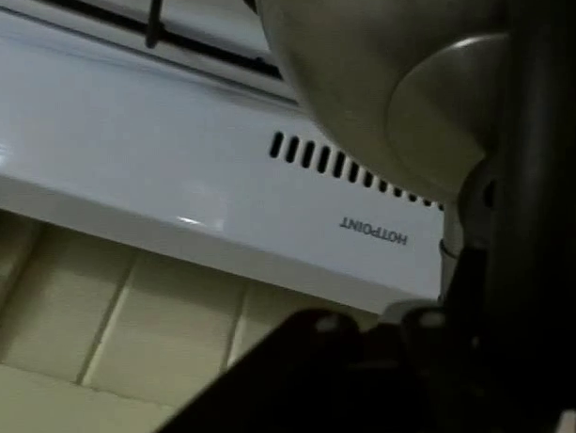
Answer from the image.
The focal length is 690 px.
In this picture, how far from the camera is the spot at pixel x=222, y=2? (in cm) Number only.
43.1
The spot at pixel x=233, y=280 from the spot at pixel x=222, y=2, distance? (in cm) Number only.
20.2
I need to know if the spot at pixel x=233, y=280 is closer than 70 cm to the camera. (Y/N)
Y
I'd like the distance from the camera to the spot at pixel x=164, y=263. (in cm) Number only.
51.7
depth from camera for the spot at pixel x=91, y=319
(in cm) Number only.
47.3
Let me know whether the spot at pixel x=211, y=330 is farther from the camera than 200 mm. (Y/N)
Y
